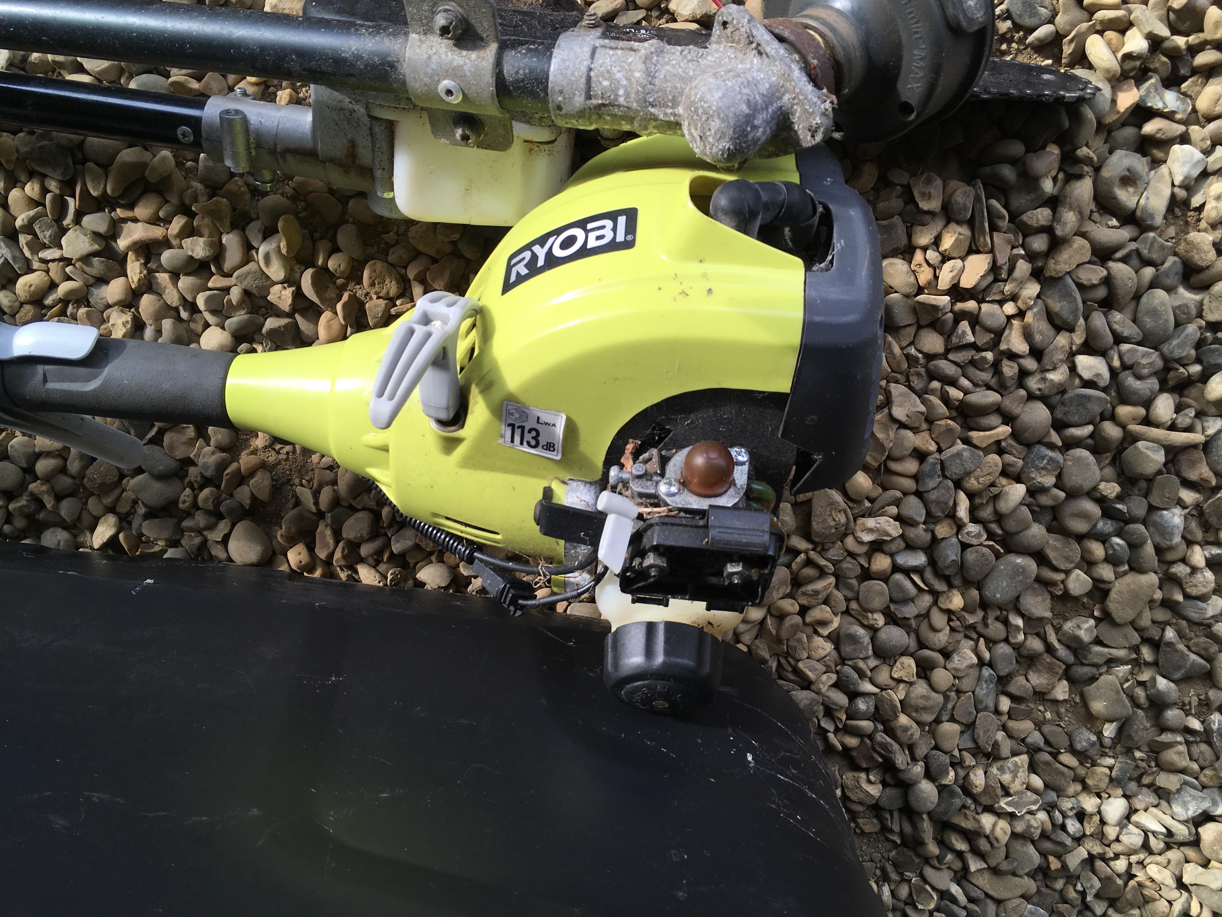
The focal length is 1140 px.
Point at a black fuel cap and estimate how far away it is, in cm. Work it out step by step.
Pixel: (662, 665)
Opposite edges: (602, 659), (720, 673)
Apparent span = √((720 − 602)² + (673 − 659)²) = 119 px
Actual span ≈ 5.1 cm
Depth = focal length × actual span ÷ apparent span = 1140 × 5.1 ÷ 119 = 48.9 cm
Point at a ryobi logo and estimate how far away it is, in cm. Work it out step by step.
Pixel: (572, 245)
Opposite edges: (505, 272), (636, 219)
Apparent span = √((636 − 505)² + (272 − 219)²) = 141 px
Actual span ≈ 5.7 cm
Depth = focal length × actual span ÷ apparent span = 1140 × 5.7 ÷ 141 = 46.1 cm
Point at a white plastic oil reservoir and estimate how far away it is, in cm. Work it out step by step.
Pixel: (477, 172)
Opposite edges: (395, 174), (568, 172)
Apparent span = √((568 − 395)² + (174 − 172)²) = 173 px
Actual span ≈ 8.0 cm
Depth = focal length × actual span ÷ apparent span = 1140 × 8.0 ÷ 173 = 52.7 cm
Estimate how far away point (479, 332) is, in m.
0.48
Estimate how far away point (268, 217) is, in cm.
62.9
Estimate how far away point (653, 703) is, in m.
0.50
